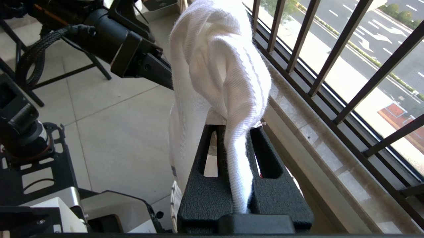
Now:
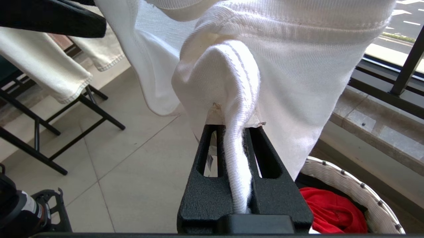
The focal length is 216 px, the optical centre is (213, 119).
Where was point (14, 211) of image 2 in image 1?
[33, 135]
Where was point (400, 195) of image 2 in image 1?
[316, 191]
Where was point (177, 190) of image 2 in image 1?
[150, 147]
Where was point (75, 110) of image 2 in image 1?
[59, 44]
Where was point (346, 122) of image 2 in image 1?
[298, 132]
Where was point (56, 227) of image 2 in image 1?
[59, 155]
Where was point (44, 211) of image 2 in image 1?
[51, 140]
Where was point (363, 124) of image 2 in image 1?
[308, 137]
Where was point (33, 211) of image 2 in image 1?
[45, 139]
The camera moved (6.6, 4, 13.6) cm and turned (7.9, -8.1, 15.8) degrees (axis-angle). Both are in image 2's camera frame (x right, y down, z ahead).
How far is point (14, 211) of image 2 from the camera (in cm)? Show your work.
Same point in image 1: (33, 135)
Lens distortion: small
Without the rotation = (33, 135) rotated by (-7.9, 8.1, -15.8) degrees = (88, 204)
Parallax in x = 88 - 14 = 74 px
Pixels from centre = 88 - 213 = -125 px
Depth = (focal length * move right - pixels from centre * move ahead) / parallax = (216 * 6.6 - (-125) * 13.6) / 74 = (1425.6 - (-1700)) / 74 = 3125.6 / 74 = 42.2 cm
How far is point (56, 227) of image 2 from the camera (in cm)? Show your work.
Same point in image 1: (59, 155)
Lens distortion: small
Without the rotation = (59, 155) rotated by (-7.9, 8.1, -15.8) degrees = (114, 218)
Parallax in x = 114 - 56 = 58 px
Pixels from centre = 114 - 213 = -99 px
Depth = (focal length * move right - pixels from centre * move ahead) / parallax = (216 * 6.6 - (-99) * 13.6) / 58 = (1425.6 - (-1346.4)) / 58 = 2772 / 58 = 47.8 cm
